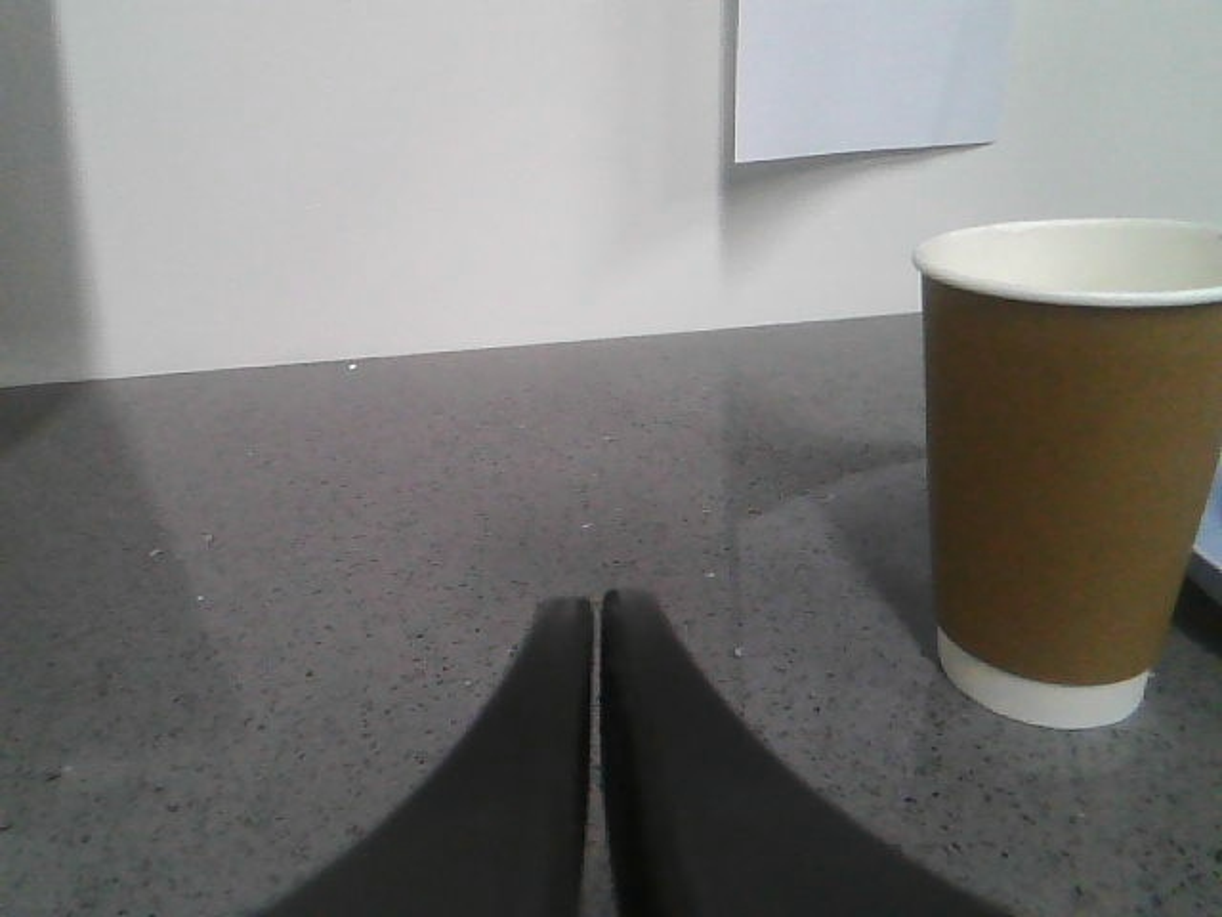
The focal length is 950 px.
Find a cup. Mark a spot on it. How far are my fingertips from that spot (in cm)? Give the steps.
Where the fingertips would meet: at (592, 656), depth ≈ 12.0 cm
Cup: at (1075, 329), depth ≈ 22.7 cm
Forward = object depth - fingertip depth = 22.7 - 12.0 = 10.7 cm
Right of the fingertips ≈ 11.5 cm
Down from the fingertips ≈ -5.1 cm
Straight-line distance = sqrt(forward^2 + right^2 + down^2) = sqrt(10.7^2 + 11.5^2 + (-5.1)^2) = 16.5 cm
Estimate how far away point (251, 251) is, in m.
0.618
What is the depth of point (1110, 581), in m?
0.252
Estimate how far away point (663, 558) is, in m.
0.358
